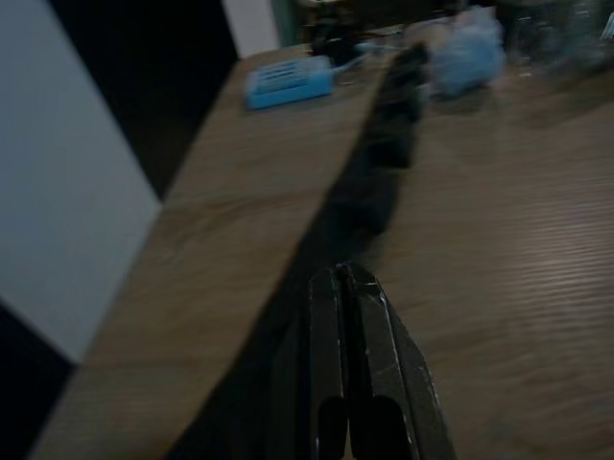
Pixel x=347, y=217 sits 0.200 meters from the camera.
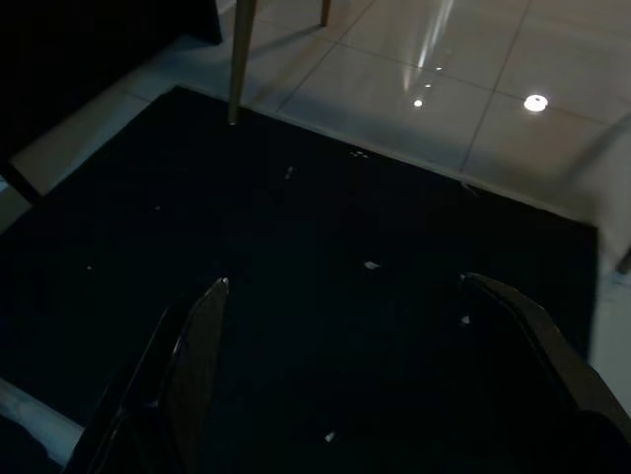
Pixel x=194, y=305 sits 0.088 meters from the camera.
